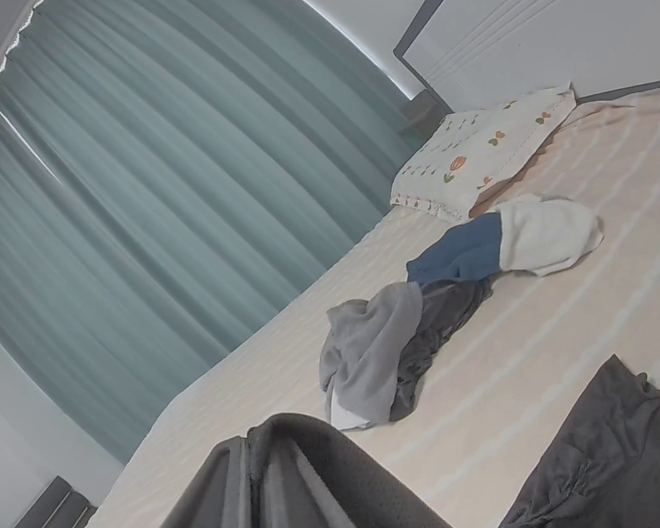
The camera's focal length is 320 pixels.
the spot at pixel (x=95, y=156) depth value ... 1481 millimeters
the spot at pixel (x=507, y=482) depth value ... 261 millimeters
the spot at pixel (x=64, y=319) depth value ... 1732 millimeters
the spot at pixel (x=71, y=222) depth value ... 1568 millimeters
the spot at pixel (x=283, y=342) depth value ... 1061 millimeters
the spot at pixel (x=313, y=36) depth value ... 1444 millimeters
